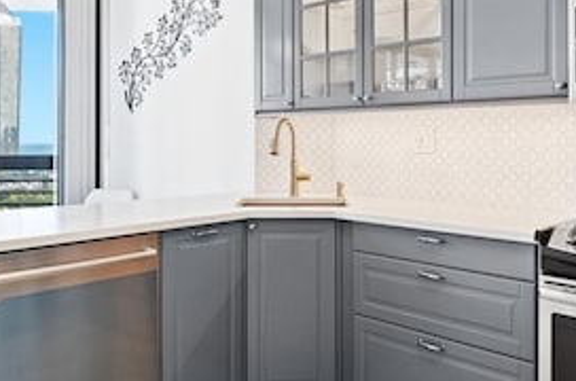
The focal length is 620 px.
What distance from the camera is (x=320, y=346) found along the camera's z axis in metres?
2.80

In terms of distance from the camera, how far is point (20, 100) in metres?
4.92

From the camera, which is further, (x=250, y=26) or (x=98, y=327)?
(x=250, y=26)

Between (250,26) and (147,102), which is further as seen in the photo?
(147,102)

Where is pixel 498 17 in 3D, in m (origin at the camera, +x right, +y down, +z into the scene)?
(0.86, -0.70, 2.43)

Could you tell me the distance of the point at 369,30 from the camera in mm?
2926

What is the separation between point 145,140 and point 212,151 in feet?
3.00

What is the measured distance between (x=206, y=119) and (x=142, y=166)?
3.10 feet

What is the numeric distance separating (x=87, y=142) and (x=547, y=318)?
4157 millimetres

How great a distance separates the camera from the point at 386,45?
113 inches

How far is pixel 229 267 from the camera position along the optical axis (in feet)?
8.95

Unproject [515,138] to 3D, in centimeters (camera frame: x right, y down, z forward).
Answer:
(103, -24, 274)

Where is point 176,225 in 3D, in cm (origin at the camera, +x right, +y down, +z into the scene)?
(-44, 13, 249)

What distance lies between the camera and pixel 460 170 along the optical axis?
295 centimetres

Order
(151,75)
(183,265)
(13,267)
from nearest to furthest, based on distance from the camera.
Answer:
(13,267)
(183,265)
(151,75)

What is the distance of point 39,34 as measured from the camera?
504 cm

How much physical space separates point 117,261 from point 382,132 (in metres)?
1.62

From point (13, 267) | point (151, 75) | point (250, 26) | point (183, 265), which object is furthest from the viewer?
point (151, 75)

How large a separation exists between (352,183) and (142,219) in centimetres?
137

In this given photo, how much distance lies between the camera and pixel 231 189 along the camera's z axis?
4107 millimetres

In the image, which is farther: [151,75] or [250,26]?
[151,75]

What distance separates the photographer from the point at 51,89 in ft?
16.8

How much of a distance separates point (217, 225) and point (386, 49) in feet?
3.74
